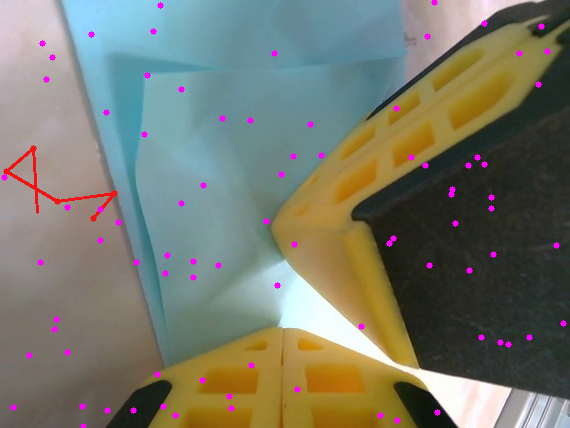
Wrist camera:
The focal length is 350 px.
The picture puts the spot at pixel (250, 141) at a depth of 3.2 in.
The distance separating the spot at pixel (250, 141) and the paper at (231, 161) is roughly 0.3 in.
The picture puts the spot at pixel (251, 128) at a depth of 3.2 in.
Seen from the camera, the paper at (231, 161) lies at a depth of 3.1 in.
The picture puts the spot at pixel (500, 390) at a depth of 7.9 in.
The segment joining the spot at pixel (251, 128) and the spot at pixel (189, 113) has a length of 0.6 in.
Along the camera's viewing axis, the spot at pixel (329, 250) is 2.5 in out.
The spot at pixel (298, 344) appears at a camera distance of 3.2 in.
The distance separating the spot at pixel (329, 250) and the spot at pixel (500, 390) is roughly 8.0 in.
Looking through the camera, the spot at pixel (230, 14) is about 3.0 in away.
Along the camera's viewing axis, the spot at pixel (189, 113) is 2.9 in out.
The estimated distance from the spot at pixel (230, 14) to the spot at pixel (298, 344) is 2.9 in.
